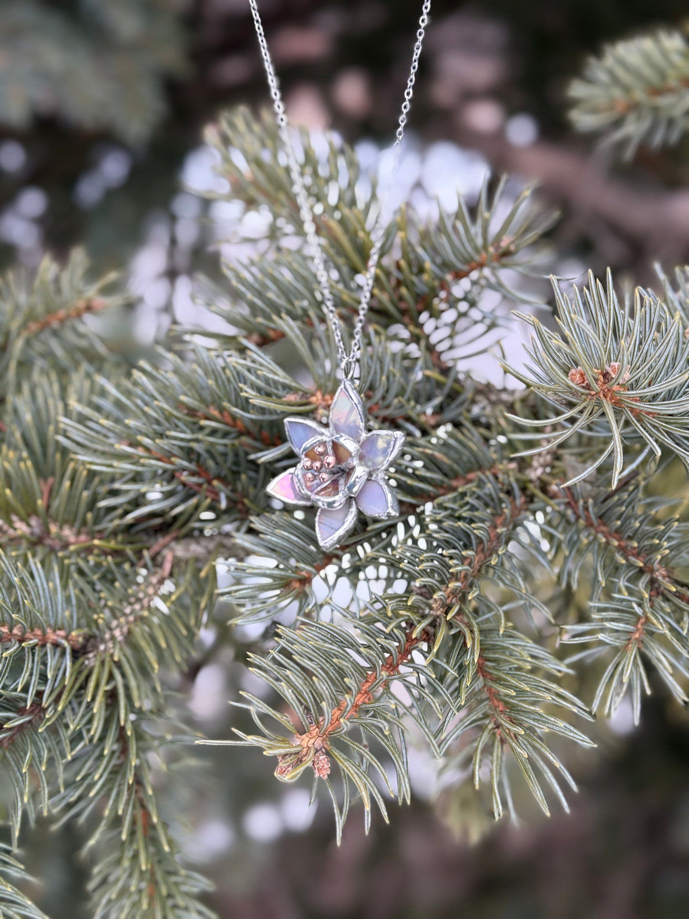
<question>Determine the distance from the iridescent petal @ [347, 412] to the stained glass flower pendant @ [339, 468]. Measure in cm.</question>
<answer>1.5 cm</answer>
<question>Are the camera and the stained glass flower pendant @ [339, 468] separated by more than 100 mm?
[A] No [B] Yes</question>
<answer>[B]</answer>
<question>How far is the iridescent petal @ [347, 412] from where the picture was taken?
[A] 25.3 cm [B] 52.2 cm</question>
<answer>[A]</answer>
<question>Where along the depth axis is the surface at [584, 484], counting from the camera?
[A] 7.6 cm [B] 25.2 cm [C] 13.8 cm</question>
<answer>[B]</answer>
